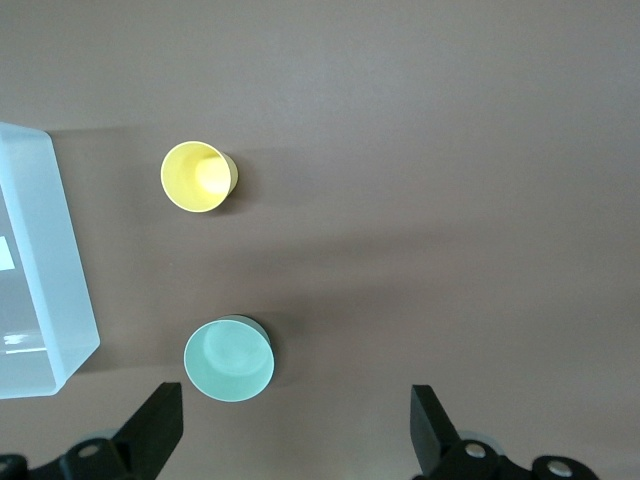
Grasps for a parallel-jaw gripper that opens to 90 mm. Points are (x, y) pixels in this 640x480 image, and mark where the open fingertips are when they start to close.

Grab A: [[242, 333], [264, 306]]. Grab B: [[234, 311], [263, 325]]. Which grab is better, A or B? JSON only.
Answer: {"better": "A", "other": "too_narrow"}

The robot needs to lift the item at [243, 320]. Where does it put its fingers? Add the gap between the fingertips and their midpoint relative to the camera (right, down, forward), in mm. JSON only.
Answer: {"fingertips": [[250, 337], [255, 303]], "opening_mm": 53, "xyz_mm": [-98, 106, 540]}

